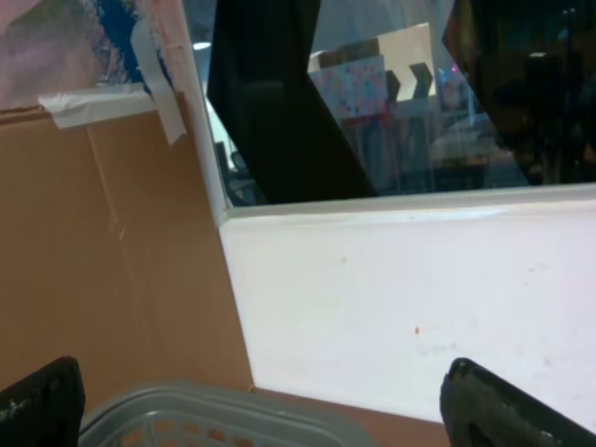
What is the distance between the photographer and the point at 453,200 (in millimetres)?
662

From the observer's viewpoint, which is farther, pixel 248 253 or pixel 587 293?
pixel 248 253

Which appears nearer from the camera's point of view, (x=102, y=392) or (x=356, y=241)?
(x=102, y=392)

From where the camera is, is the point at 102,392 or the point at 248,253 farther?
the point at 248,253

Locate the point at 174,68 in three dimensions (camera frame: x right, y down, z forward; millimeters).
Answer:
(-216, -270, 744)

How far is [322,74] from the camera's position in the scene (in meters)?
0.711

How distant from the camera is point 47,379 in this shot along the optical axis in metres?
0.078

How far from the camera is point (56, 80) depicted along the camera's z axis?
54.7 cm

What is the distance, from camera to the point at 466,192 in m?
0.667

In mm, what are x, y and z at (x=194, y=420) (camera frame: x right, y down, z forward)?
(-109, 209, 448)

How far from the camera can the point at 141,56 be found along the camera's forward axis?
0.679 meters

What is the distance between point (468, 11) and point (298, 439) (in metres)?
0.568

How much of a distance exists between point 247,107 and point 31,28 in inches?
14.33

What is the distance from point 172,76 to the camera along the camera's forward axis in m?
0.736

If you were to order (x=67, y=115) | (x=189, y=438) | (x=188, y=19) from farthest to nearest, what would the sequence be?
(x=188, y=19), (x=67, y=115), (x=189, y=438)

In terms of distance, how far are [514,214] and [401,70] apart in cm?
26.0

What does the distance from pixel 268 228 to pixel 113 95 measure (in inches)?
13.42

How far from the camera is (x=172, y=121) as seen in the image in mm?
730

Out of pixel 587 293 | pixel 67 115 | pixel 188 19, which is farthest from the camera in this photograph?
pixel 188 19

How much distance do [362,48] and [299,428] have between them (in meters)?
0.541

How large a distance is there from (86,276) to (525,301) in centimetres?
60.9

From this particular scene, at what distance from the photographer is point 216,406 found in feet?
1.418

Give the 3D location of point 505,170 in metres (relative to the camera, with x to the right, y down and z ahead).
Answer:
(0.290, -0.074, 0.638)
